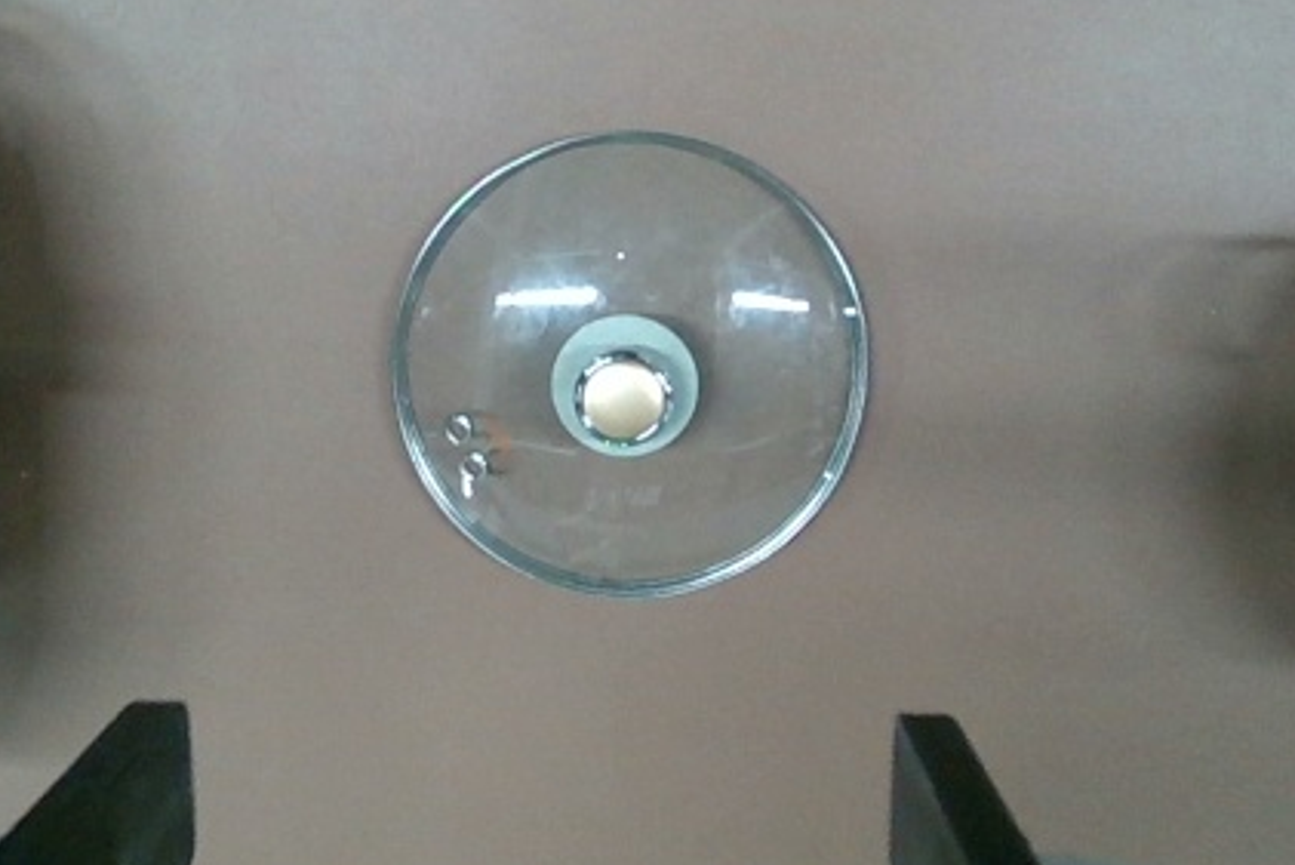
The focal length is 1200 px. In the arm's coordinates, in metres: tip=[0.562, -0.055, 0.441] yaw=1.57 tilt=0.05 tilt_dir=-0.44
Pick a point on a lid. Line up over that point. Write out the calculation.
Lid: at (629, 361)
Spot straight below the gripper: (618, 340)
Gap right in the image ~ 0.005 m
Gap up in the image ~ -0.009 m
Image right, in the arm's axes = (cos(yaw), sin(yaw)) = (cos(1.57), sin(1.57)) = (0.001, 1.000)
Image up, in the arm's axes = (-sin(yaw), cos(yaw)) = (-1.000, 0.001)
Move = gap right * image right + gap up * image up = 0.005 * (0.001, 1.000) + (-0.009) * (-1.000, 0.001) = (0.009, 0.005) m
Goal = tip + move = (0.562, -0.055) + (0.009, 0.005) = (0.571, -0.050) m
Distance to move = sqrt(0.009**2 + 0.005**2) = 0.010 m
Already lined up (within 0.02 m)? 0.010 < 0.02, so yes
